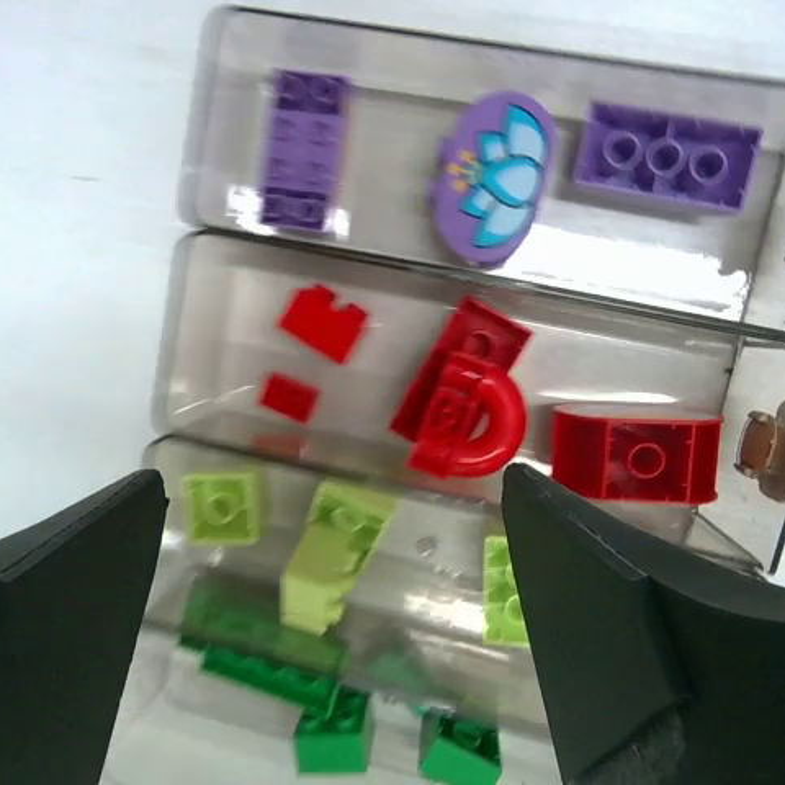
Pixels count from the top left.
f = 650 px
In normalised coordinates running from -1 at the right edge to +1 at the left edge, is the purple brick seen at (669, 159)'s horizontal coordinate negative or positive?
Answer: Negative
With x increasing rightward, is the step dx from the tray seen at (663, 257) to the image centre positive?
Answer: No
